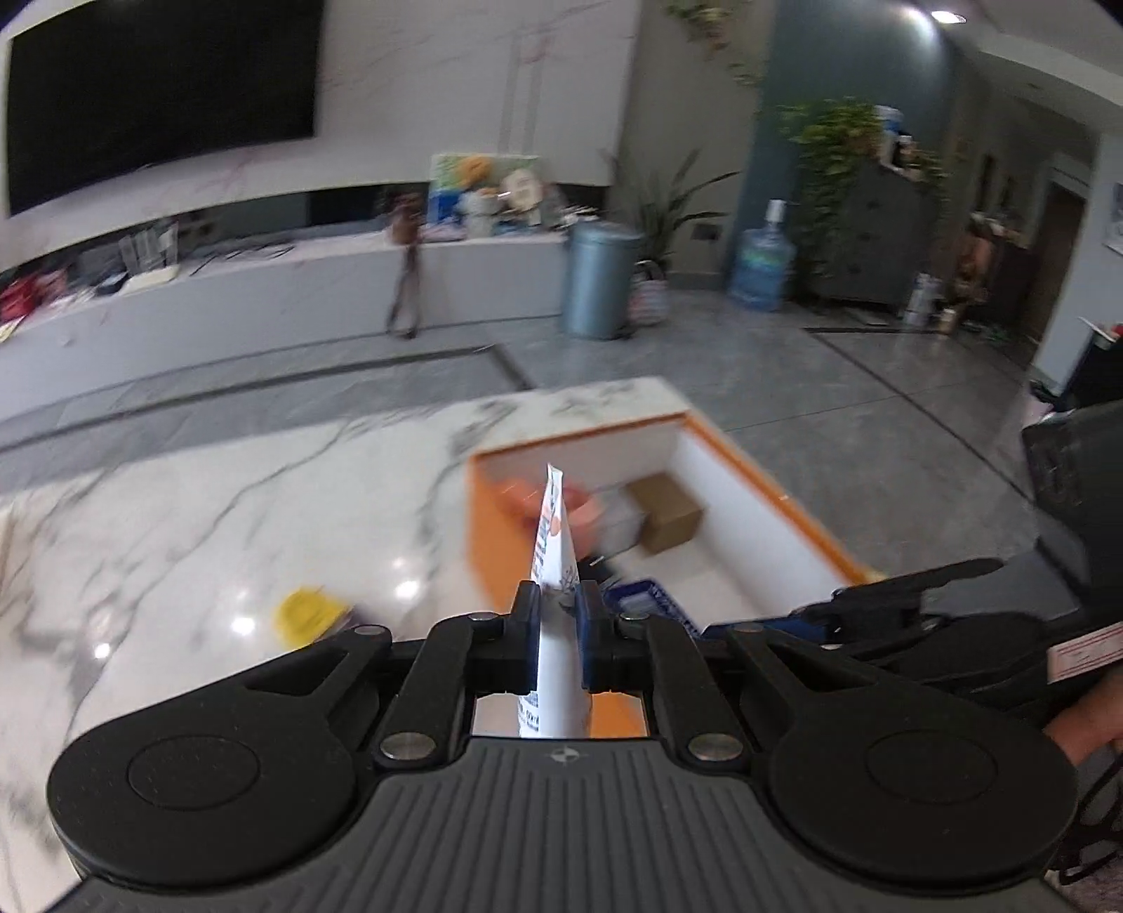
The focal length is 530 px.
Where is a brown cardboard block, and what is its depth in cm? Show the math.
Location: (672, 521)
Endpoints: (655, 474), (678, 544)
Span in pixels = √((678 − 655)² + (544 − 474)²) = 74 px
Real span ≈ 7.2 cm
Distance = focal length × real span ÷ span in pixels = 530 × 7.2 ÷ 74 = 51.6 cm
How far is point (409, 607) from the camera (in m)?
0.412
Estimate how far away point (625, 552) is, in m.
0.491
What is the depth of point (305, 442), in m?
0.563
